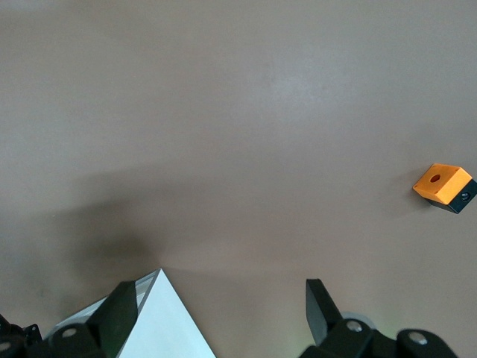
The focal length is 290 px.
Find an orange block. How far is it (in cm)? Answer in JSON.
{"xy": [443, 182], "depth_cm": 57.0}
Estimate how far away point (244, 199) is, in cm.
62.5
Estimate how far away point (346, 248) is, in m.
0.655
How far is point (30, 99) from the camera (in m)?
0.572
